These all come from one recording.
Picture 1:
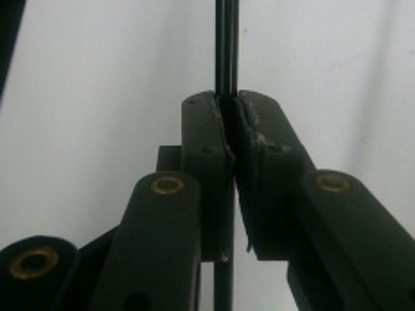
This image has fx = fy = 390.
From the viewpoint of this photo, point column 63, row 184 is twenty centimetres away.
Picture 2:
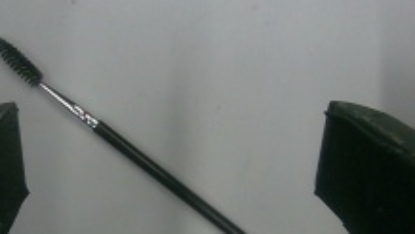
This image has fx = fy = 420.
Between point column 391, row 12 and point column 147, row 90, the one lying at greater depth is point column 391, row 12.
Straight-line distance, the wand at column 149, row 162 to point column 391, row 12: thirteen centimetres.
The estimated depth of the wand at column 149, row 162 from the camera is seventeen centimetres.
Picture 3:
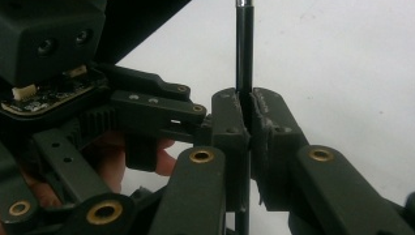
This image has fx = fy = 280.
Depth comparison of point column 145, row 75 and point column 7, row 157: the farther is point column 145, row 75.
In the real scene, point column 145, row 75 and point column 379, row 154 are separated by seventeen centimetres, point to point.
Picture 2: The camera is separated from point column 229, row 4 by nineteen centimetres.
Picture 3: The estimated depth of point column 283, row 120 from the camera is eight centimetres.
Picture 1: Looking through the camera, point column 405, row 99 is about nineteen centimetres away.
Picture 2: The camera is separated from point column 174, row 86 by eighteen centimetres.
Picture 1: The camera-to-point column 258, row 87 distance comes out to nineteen centimetres.
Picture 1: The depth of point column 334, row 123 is nineteen centimetres.
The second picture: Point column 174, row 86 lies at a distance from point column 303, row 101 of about six centimetres.
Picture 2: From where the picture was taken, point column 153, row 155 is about eighteen centimetres away.
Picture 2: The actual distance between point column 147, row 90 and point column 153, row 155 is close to three centimetres.
